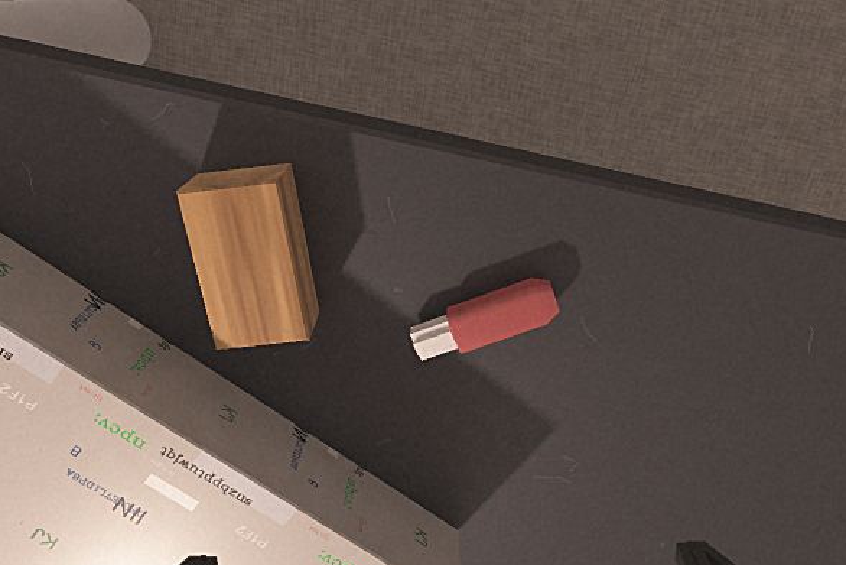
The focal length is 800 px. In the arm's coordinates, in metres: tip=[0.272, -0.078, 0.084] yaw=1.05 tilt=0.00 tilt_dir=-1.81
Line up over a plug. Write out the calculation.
Plug: pixel (487, 318)
Going straight down, the gripper lands at: (440, 307)
Gap right in the image: about 0.017 m
Gap up in the image: about 0.001 m
Image right, in the arm's axes = (cos(yaw), sin(yaw)) = (cos(1.05), sin(1.05)) = (0.498, 0.867)
Image up, in the arm's axes = (-sin(yaw), cos(yaw)) = (-0.867, 0.498)
Move = gap right * image right + gap up * image up = 0.017 * (0.498, 0.867) + 0.001 * (-0.867, 0.498) = (0.008, 0.015) m
New position = tip + move = (0.272, -0.078) + (0.008, 0.015) = (0.280, -0.063) m
Distance to move = sqrt(0.008^2 + 0.015^2) = 0.017 m
Lined up to begin with (within 0.02 m)? 0.017 < 0.02, so yes
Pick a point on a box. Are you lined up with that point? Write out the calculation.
Box: pixel (165, 484)
Going straight down, the gripper lands at: (440, 307)
Gap right in the image: about -0.097 m
Gap up in the image: about -0.044 m
Image right, in the arm's axes = (cos(yaw), sin(yaw)) = (cos(1.05), sin(1.05)) = (0.498, 0.867)
Image up, in the arm's axes = (-sin(yaw), cos(yaw)) = (-0.867, 0.498)
Move = gap right * image right + gap up * image up = -0.097 * (0.498, 0.867) + (-0.044) * (-0.867, 0.498) = (-0.010, -0.106) m
New position = tip + move = (0.272, -0.078) + (-0.010, -0.106) = (0.262, -0.184) m
Distance to move = sqrt((-0.010)^2 + (-0.106)^2) = 0.106 m
Lined up (within 0.02 m)? 0.106 >= 0.02, so no
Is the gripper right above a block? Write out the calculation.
Block: pixel (250, 255)
Going straight down, the gripper lands at: (440, 307)
Gap right in the image: about -0.062 m
Gap up in the image: about 0.031 m
Image right, in the arm's axes = (cos(yaw), sin(yaw)) = (cos(1.05), sin(1.05)) = (0.498, 0.867)
Image up, in the arm's axes = (-sin(yaw), cos(yaw)) = (-0.867, 0.498)
Move = gap right * image right + gap up * image up = -0.062 * (0.498, 0.867) + 0.031 * (-0.867, 0.498) = (-0.058, -0.038) m
New position = tip + move = (0.272, -0.078) + (-0.058, -0.038) = (0.214, -0.116) m
Distance to move = sqrt((-0.058)^2 + (-0.038)^2) = 0.069 m
Lined up (within 0.02 m)? 0.069 >= 0.02, so no
